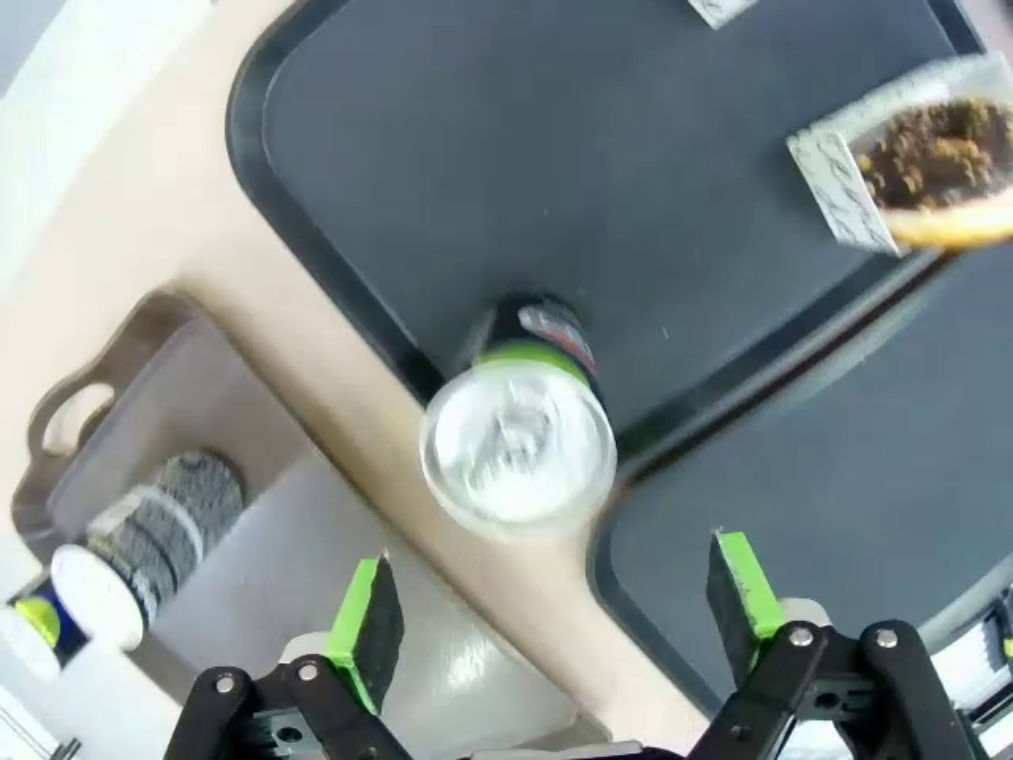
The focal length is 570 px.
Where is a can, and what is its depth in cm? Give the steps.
Location: (515, 439)
Endpoints: (419, 444), (600, 398)
Apparent size = √((600 - 419)² + (444 - 398)²) = 187 px
Physical size ≈ 4.9 cm
Depth = focal length × physical size / apparent size = 570 × 4.9 / 187 = 14.9 cm
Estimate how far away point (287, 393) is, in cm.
27.8
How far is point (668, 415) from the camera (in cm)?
26.5
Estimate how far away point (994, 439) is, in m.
0.255
